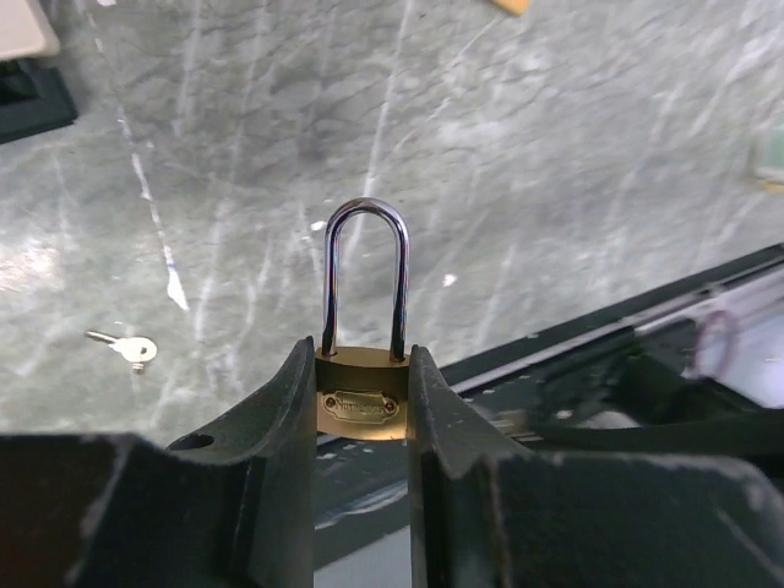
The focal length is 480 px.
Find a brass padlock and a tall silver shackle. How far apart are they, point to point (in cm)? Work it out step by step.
Brass padlock: pixel (360, 380), depth: about 14.7 cm
Tall silver shackle: pixel (374, 207), depth: about 13.9 cm
Difference across the image: about 5.2 cm
Depth difference = 14.7 - 13.9 = 0.8 cm
Straight-line distance = sqrt(difference across the image^2 + depth difference^2) = sqrt(5.2^2 + 0.8^2) = 5.3 cm
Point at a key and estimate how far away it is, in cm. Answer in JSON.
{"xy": [137, 349], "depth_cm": 27.1}
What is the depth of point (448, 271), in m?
0.34
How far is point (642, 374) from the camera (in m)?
0.44
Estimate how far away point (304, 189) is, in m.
0.28
